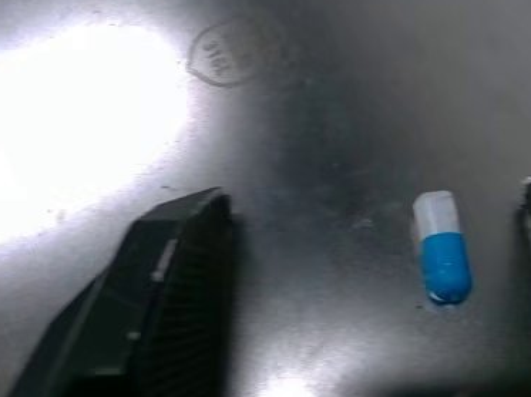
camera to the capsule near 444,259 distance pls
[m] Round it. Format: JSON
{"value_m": 0.09}
